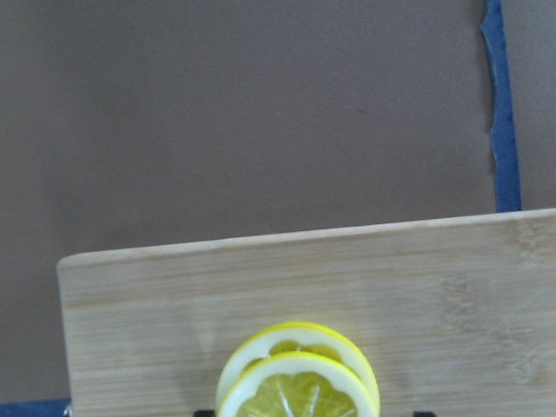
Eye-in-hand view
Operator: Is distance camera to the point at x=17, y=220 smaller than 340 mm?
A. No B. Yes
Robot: B.
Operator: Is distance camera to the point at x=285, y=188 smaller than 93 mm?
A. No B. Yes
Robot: A.
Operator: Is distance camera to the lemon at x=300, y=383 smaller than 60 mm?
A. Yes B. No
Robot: B.
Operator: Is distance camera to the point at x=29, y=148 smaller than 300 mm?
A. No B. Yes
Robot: B.
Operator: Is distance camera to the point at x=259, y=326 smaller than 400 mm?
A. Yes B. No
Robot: A.
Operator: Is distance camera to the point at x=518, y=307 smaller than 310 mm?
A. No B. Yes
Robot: B.
